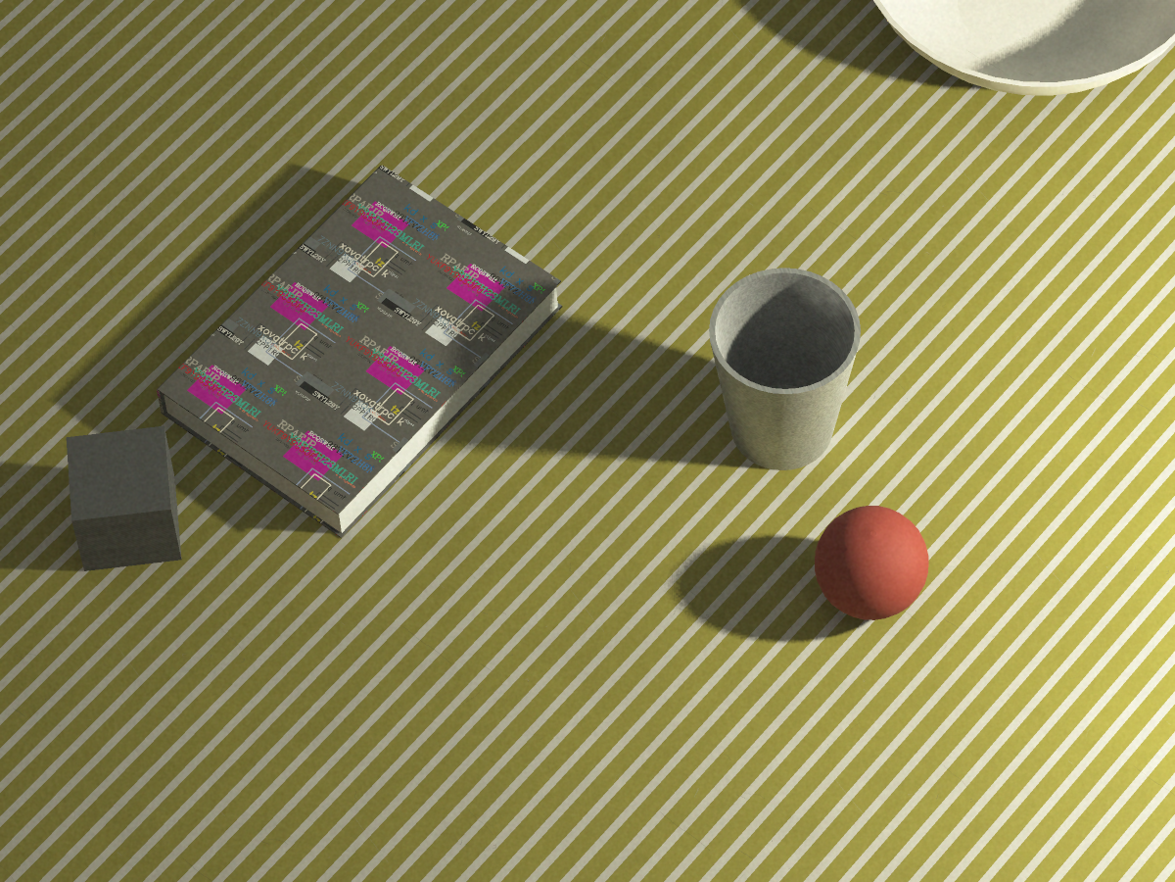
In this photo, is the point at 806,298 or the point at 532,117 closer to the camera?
the point at 806,298

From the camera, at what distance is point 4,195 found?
224.6 cm

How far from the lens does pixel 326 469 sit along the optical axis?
212.0 cm

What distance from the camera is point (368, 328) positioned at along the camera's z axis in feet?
7.104

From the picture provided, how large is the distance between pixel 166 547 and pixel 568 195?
0.301 meters

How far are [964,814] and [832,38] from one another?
1.564 feet

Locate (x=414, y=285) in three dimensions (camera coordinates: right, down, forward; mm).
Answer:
(-90, -81, 2179)

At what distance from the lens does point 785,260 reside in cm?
221.1

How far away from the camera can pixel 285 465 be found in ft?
6.962

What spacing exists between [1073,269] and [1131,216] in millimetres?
47

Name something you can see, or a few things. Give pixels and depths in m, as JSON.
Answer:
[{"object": "block", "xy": [123, 498], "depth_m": 2.084}, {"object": "cup", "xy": [783, 363], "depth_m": 2.152}]

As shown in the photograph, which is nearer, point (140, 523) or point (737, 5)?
point (140, 523)

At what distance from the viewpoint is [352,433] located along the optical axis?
2.131m

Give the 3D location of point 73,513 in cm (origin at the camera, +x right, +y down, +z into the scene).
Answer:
(-25.5, 3.6, 208.1)

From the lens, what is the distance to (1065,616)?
2092 millimetres

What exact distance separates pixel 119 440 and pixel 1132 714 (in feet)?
1.713

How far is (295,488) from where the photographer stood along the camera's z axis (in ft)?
6.975

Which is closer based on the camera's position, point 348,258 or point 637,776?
point 637,776
